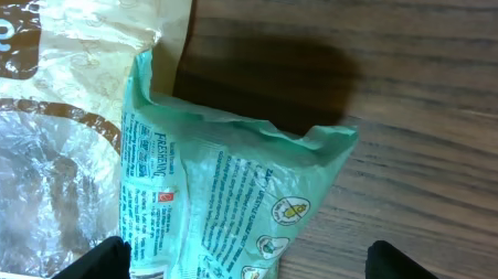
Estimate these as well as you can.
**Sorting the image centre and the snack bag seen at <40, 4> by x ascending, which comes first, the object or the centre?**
the object

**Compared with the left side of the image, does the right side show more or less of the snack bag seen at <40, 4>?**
less

